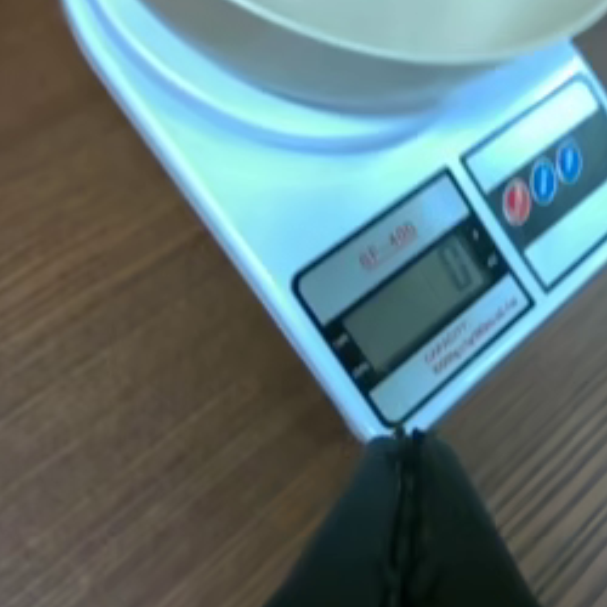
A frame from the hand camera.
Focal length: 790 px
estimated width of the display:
1.9 cm
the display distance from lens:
25.4 cm
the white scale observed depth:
25.3 cm
